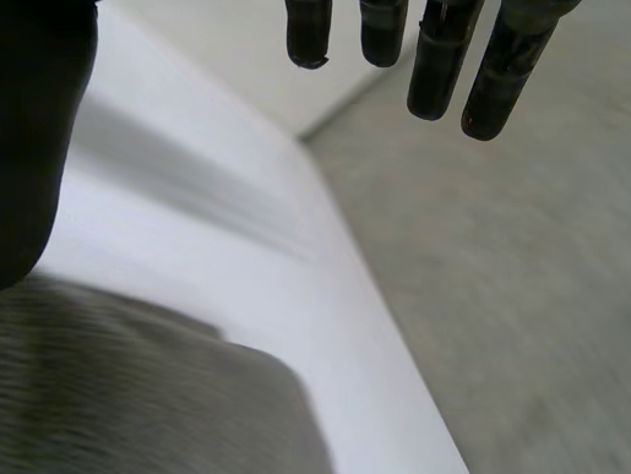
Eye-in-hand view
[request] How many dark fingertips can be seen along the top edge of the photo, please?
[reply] Four fingertips.
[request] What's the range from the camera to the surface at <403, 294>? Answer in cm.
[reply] Looks like 72.9 cm.
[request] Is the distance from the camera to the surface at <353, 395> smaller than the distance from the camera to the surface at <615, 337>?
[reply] yes
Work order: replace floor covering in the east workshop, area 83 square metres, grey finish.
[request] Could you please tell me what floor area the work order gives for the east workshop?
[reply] 83 square metres.
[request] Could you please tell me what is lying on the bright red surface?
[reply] The surface is actually white, and a soft-looking grey-brown item is lying on it.
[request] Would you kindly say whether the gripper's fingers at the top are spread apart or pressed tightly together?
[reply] The fingers at the top are spread apart, with gaps between them.
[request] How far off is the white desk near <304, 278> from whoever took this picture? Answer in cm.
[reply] Roughly 55.5 cm from the viewpoint.
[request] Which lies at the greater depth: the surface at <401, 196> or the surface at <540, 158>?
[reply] The surface at <401, 196> is the more distant one.
